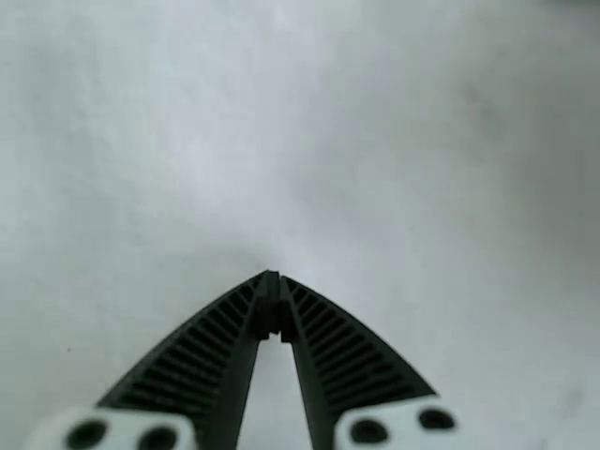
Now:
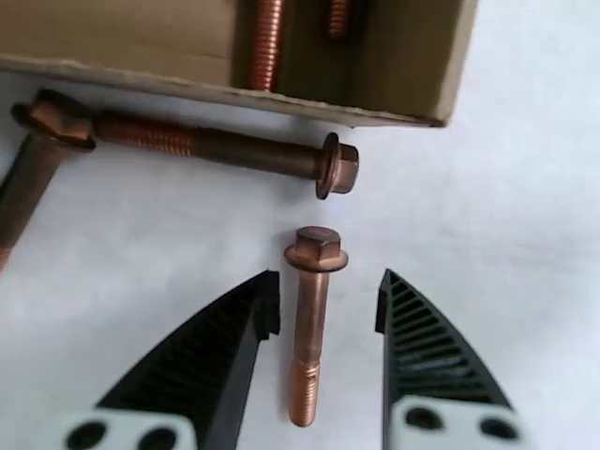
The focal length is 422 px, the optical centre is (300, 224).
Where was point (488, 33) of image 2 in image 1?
out of view
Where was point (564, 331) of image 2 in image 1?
out of view
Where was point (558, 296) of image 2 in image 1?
out of view
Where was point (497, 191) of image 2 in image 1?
out of view
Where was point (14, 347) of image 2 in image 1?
out of view
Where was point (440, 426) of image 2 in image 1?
on the gripper
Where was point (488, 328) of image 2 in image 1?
out of view
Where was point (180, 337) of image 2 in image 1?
on the gripper
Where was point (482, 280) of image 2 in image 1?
out of view
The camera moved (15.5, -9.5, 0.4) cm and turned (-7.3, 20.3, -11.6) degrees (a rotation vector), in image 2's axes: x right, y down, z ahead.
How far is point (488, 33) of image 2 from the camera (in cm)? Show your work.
Same point in image 1: out of view, so can't triangulate
Estimated depth ≈ 15.3 cm
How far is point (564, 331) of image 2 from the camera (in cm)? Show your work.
Same point in image 1: out of view, so can't triangulate
Estimated depth ≈ 18.5 cm
